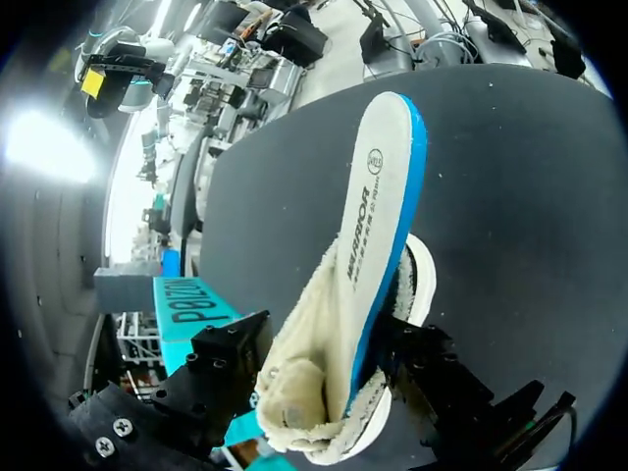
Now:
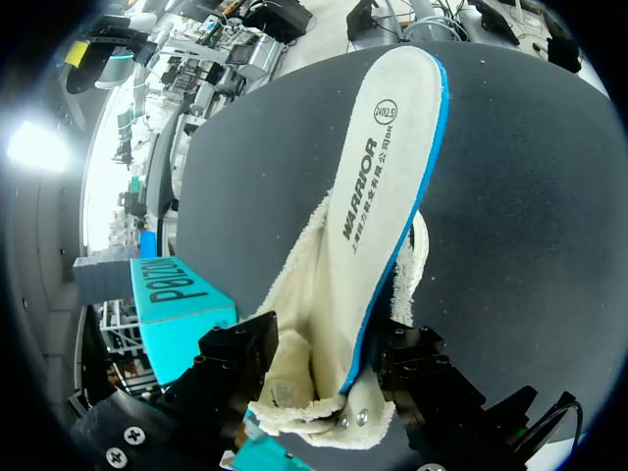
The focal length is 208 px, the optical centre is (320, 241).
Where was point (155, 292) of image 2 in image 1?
[177, 313]
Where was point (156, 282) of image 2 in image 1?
[178, 302]
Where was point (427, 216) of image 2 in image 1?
[434, 253]
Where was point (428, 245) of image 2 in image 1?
[435, 282]
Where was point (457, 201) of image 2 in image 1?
[466, 236]
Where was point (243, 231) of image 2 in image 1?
[265, 259]
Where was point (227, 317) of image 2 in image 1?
hidden
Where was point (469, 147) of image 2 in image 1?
[478, 180]
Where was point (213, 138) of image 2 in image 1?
[235, 166]
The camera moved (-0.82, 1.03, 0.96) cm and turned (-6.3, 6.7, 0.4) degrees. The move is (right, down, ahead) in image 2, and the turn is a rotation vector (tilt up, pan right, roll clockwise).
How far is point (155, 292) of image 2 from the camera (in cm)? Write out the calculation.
Same point in image 1: (177, 313)
Lens distortion: too large to triangulate
Depth by eye ≈ 25.5 cm
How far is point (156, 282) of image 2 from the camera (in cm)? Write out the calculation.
Same point in image 1: (178, 302)
Lens distortion: too large to triangulate
Depth by eye ≈ 29.7 cm
